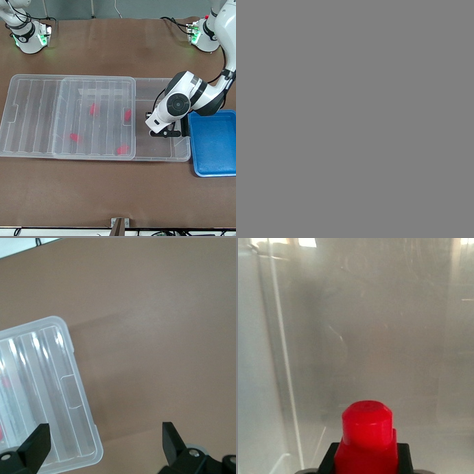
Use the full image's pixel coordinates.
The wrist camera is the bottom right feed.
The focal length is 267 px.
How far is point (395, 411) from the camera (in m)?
0.254
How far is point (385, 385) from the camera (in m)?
0.243
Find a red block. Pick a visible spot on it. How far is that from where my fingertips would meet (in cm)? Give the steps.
Where the fingertips would meet: at (368, 469), depth: about 16.4 cm
Red block: at (366, 464), depth: about 13.1 cm
Forward = object depth - fingertip depth = 13.1 - 16.4 = -3.3 cm
Right of the fingertips: about 0.1 cm
Down from the fingertips: about -1.5 cm
Total distance = sqrt(forward^2 + right^2 + down^2) = sqrt((-3.3)^2 + 0.1^2 + (-1.5)^2) = 3.6 cm
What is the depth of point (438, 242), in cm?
19.8
